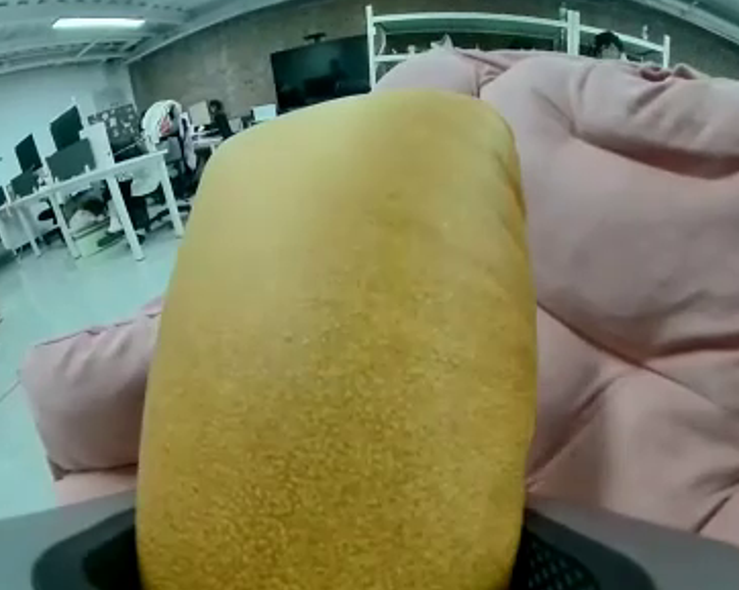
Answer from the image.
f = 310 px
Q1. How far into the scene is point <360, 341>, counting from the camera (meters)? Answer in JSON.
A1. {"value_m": 0.061}

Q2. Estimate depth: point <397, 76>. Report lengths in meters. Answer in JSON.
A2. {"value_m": 0.351}

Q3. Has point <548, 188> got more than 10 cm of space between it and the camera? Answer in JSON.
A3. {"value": true}

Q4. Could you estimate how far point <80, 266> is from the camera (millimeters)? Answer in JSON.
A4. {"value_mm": 2128}

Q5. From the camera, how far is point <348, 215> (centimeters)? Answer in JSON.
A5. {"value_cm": 7.4}

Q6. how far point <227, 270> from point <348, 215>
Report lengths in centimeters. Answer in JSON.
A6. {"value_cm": 3.2}

